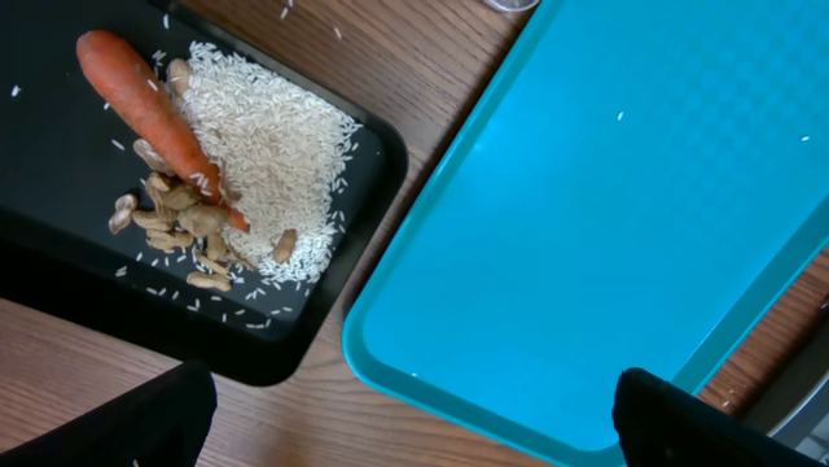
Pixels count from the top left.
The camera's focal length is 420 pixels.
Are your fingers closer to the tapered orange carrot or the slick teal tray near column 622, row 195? the tapered orange carrot
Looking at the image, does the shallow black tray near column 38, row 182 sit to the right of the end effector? no
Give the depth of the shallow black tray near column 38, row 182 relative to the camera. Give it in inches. 9.8 inches
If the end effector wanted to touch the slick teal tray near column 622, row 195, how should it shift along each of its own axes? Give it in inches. right 5.9 inches; down 1.4 inches; forward 8.5 inches
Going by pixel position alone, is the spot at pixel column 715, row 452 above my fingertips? no
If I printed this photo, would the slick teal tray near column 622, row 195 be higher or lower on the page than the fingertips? higher
